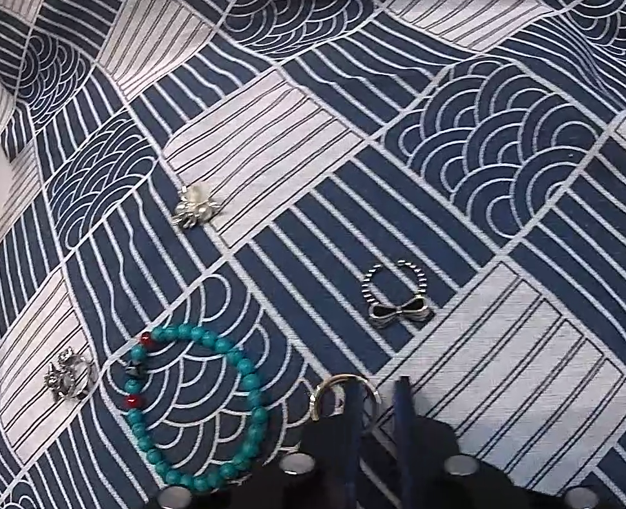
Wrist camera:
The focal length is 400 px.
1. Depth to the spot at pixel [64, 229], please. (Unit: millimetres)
approximately 190 mm
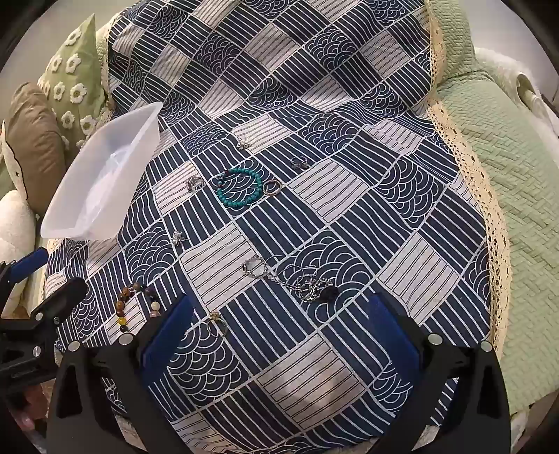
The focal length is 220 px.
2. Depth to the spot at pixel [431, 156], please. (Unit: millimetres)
approximately 233 mm
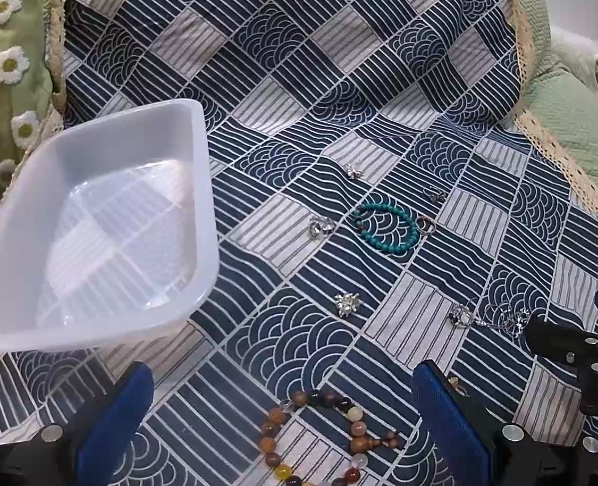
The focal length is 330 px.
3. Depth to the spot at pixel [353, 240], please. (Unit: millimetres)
approximately 287 mm
